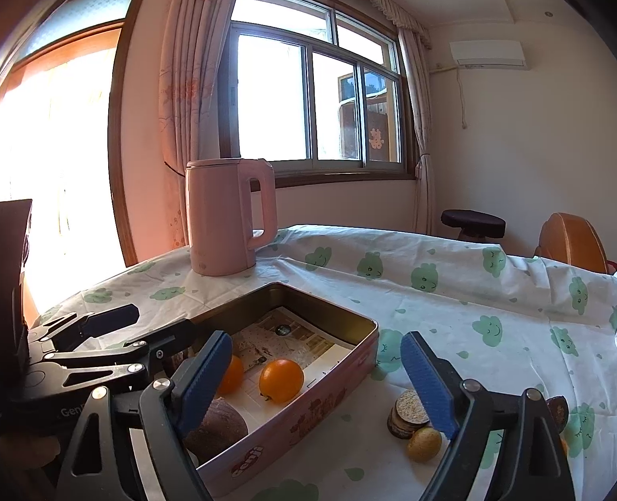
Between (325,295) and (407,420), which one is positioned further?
(325,295)

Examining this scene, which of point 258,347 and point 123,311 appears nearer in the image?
point 123,311

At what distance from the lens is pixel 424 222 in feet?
7.08

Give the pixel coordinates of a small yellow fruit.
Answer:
(424, 439)

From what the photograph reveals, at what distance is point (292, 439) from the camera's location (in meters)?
0.13

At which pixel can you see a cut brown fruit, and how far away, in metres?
[406,417], 0.127 metres

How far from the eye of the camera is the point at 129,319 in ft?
0.54

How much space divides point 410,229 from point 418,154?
0.75 meters

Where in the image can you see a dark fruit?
[557, 407]

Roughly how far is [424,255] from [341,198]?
132.2 cm

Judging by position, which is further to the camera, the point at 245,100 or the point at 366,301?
the point at 245,100

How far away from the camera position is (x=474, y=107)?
5.518 feet

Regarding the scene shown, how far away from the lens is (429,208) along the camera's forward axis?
2125 mm

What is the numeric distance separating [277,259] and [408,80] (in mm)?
2293

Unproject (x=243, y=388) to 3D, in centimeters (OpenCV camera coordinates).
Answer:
(-6.1, 12.5, 19.2)

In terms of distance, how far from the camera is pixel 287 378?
0.17 meters

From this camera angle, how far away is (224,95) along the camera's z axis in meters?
0.99

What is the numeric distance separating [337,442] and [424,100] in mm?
2518

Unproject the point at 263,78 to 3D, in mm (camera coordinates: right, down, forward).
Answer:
(-270, -1030, 1181)

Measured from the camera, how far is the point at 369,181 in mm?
1779
